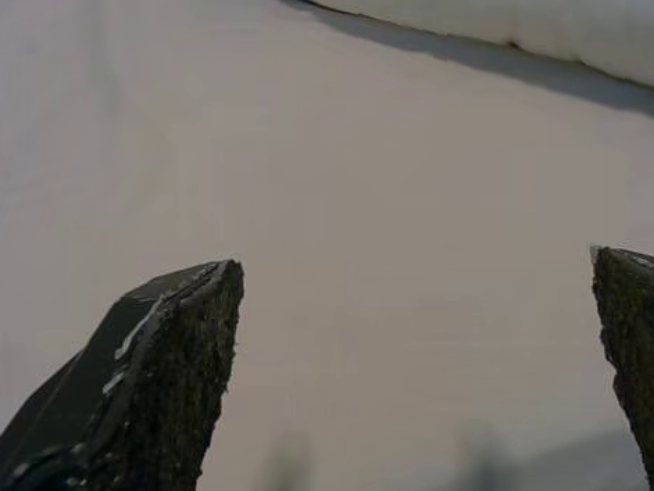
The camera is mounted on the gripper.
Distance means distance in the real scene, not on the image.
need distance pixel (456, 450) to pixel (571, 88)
0.226 meters
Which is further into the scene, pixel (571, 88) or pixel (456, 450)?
pixel (571, 88)
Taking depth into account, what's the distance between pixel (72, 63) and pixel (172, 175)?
0.184 meters
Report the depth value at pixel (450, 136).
0.333 meters
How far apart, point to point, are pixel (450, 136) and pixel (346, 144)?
0.063 meters
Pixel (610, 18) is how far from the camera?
0.289 meters
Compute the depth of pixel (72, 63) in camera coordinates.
0.469 meters
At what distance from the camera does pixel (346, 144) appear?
0.346 meters
